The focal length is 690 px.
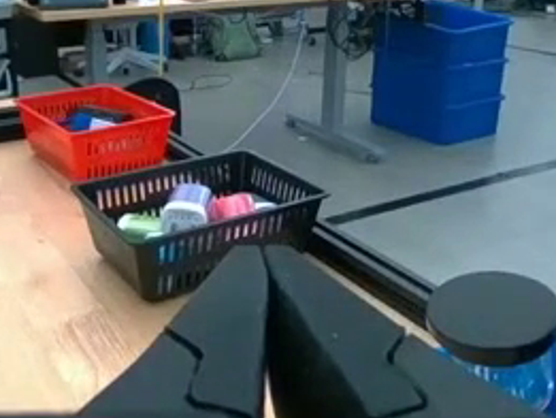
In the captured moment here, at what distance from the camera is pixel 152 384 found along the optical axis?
0.064 meters

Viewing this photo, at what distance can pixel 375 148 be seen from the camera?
297.5 cm

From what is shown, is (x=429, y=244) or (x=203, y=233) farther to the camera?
(x=429, y=244)

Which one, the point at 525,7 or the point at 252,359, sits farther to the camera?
the point at 525,7

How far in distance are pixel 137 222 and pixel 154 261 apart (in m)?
0.061

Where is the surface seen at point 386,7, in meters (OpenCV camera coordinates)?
(0.459, -0.867, 2.996)

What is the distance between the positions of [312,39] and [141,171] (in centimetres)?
419.2

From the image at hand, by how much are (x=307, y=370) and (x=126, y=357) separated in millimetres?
335

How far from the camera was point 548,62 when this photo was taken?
4442 mm

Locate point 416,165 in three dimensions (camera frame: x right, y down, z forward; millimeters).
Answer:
(546, -181, 2870)

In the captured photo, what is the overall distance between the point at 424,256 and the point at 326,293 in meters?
2.148

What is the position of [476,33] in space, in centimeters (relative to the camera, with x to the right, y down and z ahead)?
(79.4, -71.7, 287.5)

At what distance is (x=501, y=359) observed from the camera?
25.4 cm

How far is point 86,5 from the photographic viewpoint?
2071 mm

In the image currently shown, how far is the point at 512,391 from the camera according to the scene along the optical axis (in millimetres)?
258

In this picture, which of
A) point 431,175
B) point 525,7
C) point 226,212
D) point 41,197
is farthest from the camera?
point 525,7

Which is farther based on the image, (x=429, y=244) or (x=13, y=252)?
(x=429, y=244)

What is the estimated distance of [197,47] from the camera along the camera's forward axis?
4226 millimetres

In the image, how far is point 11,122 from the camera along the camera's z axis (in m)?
0.720

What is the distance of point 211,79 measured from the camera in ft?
12.883

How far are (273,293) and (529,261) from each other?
2.228m

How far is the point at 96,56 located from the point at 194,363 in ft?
8.386

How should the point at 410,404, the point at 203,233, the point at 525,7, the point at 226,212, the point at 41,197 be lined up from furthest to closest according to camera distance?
the point at 525,7
the point at 41,197
the point at 226,212
the point at 203,233
the point at 410,404
